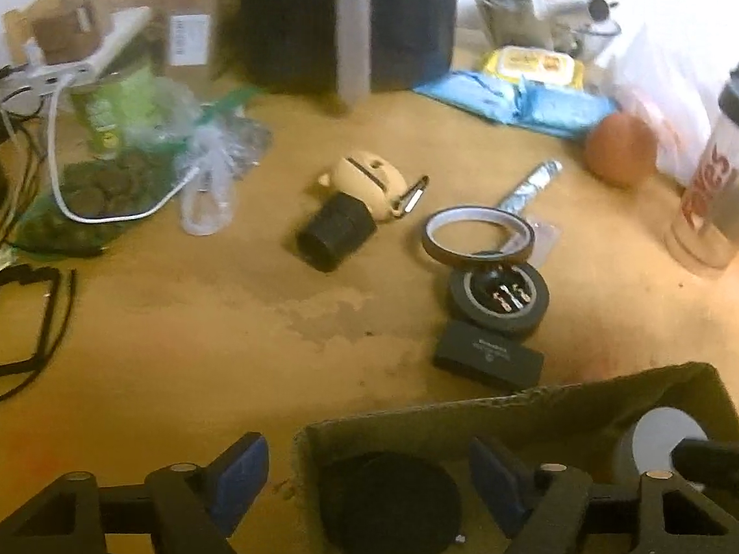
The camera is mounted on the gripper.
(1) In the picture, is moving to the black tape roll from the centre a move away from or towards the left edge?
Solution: Away from
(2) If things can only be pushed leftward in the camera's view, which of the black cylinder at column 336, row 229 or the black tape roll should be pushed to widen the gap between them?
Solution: The black cylinder
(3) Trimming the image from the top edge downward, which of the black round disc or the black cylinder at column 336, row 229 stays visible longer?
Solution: The black round disc
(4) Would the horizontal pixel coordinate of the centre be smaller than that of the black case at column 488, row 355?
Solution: Yes
